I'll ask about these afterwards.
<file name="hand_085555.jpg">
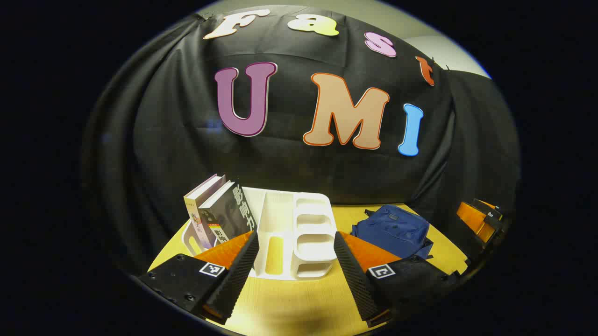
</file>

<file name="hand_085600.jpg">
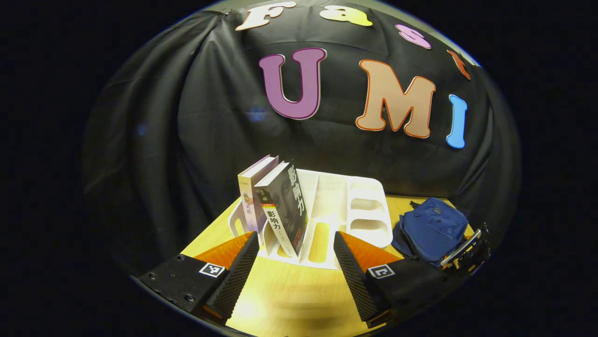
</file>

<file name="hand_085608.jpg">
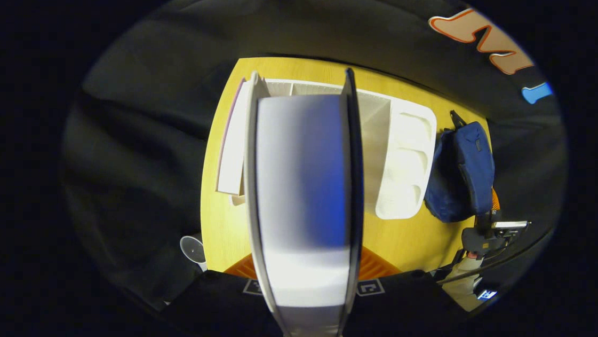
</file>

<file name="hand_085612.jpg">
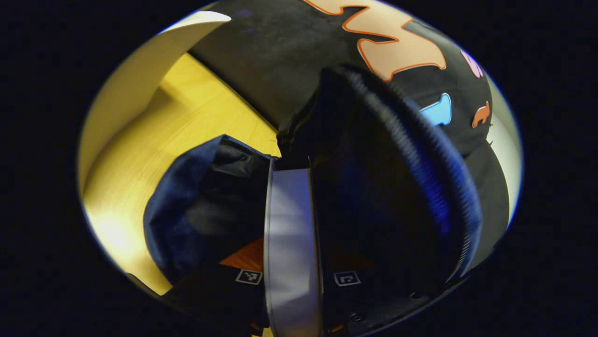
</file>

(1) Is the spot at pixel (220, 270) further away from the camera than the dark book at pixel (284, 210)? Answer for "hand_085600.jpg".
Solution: no
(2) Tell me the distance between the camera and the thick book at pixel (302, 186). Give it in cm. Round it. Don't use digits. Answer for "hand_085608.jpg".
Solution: seven centimetres
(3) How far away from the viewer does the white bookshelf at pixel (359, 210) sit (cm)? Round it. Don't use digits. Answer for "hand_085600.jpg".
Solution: thirty-two centimetres
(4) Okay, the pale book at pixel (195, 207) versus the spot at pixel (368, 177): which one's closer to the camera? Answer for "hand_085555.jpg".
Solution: the pale book at pixel (195, 207)
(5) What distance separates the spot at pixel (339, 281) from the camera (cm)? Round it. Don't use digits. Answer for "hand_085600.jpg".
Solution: twenty-five centimetres
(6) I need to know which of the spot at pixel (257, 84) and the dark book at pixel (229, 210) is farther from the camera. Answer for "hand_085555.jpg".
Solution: the spot at pixel (257, 84)
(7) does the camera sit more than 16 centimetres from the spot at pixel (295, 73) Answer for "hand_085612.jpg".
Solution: yes
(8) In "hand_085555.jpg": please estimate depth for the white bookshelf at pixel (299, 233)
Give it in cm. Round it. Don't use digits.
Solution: twenty-nine centimetres
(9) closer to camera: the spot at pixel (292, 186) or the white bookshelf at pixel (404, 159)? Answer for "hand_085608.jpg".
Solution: the spot at pixel (292, 186)
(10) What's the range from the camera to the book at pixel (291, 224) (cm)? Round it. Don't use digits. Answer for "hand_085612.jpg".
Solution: eight centimetres
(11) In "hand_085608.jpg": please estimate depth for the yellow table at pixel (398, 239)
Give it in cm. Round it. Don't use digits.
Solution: forty-two centimetres
